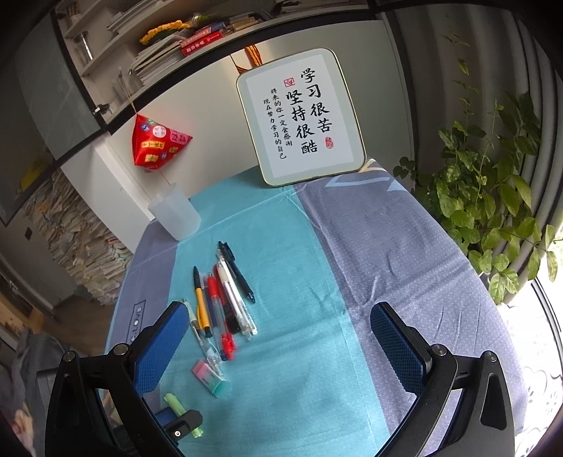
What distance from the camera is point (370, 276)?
0.215 meters

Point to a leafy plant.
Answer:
[493, 196]

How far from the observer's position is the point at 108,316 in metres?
1.195

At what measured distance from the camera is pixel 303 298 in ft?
0.754

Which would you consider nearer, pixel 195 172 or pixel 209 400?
pixel 209 400

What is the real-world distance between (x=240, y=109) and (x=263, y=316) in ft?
1.995

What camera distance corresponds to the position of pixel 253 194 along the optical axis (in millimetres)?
417

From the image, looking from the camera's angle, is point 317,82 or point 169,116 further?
point 169,116

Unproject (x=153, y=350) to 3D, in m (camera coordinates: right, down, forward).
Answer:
(-0.050, 0.044, 0.068)

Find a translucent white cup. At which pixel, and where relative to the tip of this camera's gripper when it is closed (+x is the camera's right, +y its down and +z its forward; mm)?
(174, 213), offset (-197, -86, 240)

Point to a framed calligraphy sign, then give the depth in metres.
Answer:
[302, 117], 0.331 metres

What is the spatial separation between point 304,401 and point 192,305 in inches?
7.91

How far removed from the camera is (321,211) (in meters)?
0.313

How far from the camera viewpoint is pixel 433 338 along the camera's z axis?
14.4 cm

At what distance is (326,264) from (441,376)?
20.3 centimetres

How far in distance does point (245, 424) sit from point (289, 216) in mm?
282

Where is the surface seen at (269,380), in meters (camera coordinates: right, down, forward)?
(-0.010, 0.136, 0.179)

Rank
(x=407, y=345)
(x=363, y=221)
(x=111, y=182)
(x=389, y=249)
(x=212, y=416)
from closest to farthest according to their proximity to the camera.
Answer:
1. (x=407, y=345)
2. (x=212, y=416)
3. (x=389, y=249)
4. (x=363, y=221)
5. (x=111, y=182)

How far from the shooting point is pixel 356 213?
28.3 cm

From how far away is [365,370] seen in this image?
0.154m

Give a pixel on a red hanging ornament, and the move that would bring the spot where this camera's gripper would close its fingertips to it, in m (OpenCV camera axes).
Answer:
[156, 144], offset (-0.354, -0.312, 0.377)
